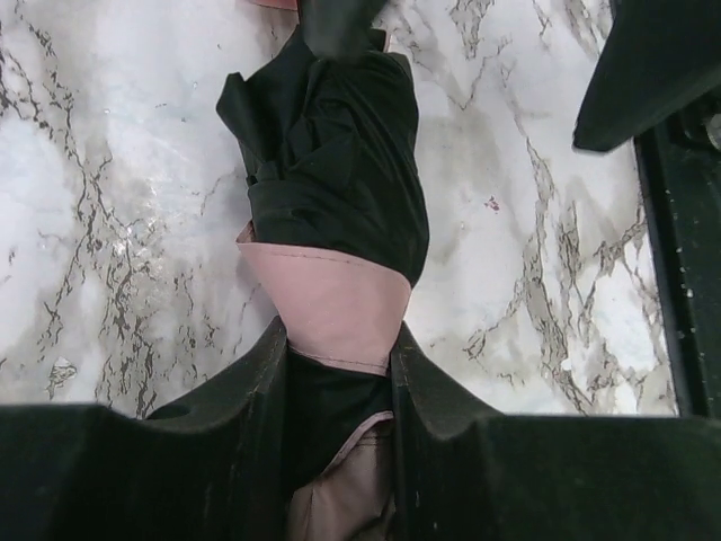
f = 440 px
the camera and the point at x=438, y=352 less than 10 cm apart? No.
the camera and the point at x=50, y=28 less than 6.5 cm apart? No.
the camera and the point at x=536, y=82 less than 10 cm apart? No.
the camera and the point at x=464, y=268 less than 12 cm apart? No.
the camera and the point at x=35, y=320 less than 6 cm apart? No.
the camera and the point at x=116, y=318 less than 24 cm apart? Yes.
